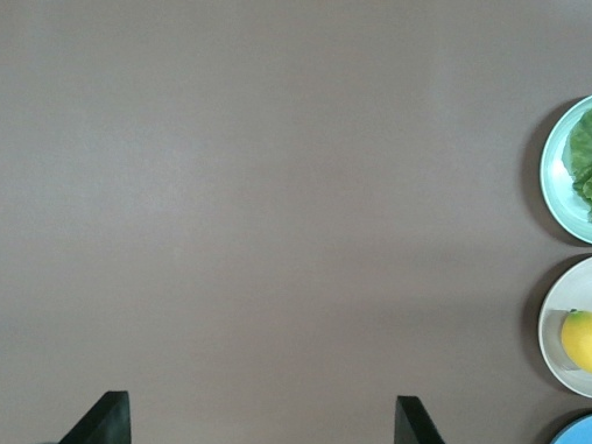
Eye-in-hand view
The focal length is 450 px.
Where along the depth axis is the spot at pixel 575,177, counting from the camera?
Close to 59.0 cm.

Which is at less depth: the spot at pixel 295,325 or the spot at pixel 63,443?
That's the spot at pixel 63,443.

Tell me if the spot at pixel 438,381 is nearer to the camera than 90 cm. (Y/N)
Y

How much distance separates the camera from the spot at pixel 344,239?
The camera is 59.4 cm from the spot at pixel 344,239.

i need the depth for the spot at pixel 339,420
It's 60.0 cm away.

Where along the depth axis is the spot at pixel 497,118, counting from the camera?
Roughly 59.8 cm.

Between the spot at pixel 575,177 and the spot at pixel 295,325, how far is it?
Somewhere around 41.2 cm.

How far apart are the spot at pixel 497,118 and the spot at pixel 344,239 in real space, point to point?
Just about 25.4 cm.

